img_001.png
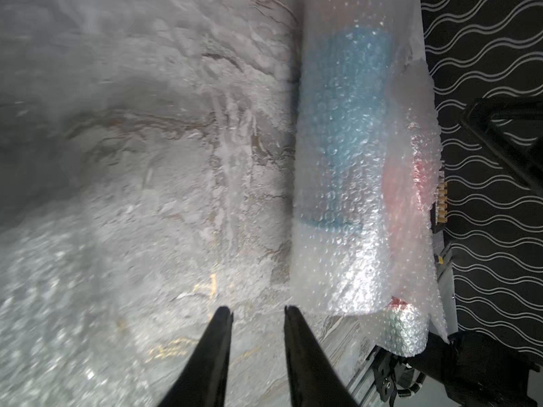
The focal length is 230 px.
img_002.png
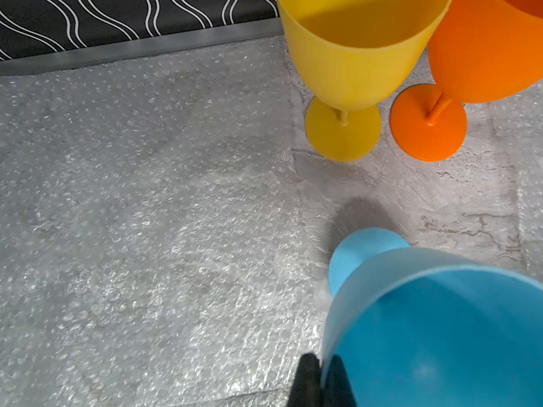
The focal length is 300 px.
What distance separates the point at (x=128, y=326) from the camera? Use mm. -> 286 millimetres
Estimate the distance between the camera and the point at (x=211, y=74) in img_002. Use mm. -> 319 millimetres
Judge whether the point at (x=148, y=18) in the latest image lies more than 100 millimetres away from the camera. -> Yes
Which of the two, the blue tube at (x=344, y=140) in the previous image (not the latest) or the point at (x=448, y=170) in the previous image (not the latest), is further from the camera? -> The point at (x=448, y=170) in the previous image (not the latest)
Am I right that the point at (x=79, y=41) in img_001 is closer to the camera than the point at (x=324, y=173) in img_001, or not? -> Yes
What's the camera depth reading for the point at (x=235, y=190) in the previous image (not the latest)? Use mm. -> 208 millimetres
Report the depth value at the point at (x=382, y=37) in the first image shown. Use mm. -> 202 millimetres
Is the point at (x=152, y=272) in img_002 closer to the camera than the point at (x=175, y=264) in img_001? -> No
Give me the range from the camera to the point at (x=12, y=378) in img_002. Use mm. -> 297 millimetres
